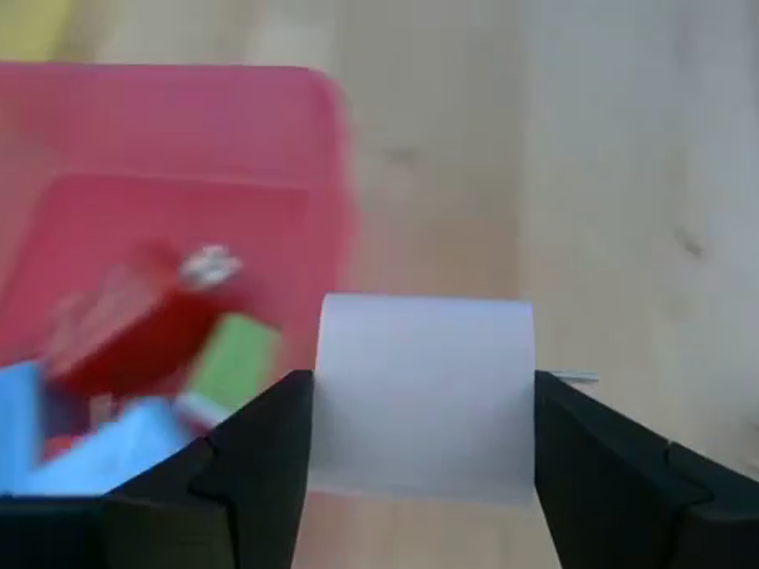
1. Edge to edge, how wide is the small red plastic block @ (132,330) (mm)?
Roughly 57 millimeters.
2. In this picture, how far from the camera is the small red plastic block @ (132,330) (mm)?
Roughly 190 millimeters.
